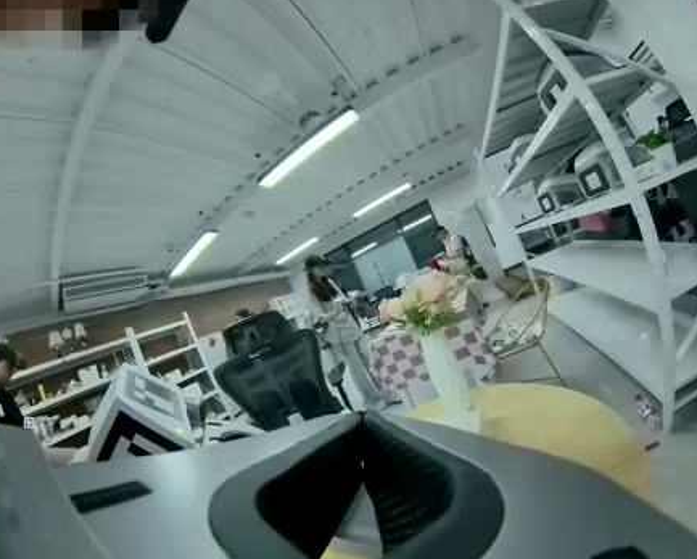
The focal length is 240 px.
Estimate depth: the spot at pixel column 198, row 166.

2.24 m.

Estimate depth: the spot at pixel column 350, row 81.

2.01 m.

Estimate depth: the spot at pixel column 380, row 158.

3.73 m.

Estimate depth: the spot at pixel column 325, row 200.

4.42 m.

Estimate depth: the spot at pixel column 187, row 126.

1.71 m.

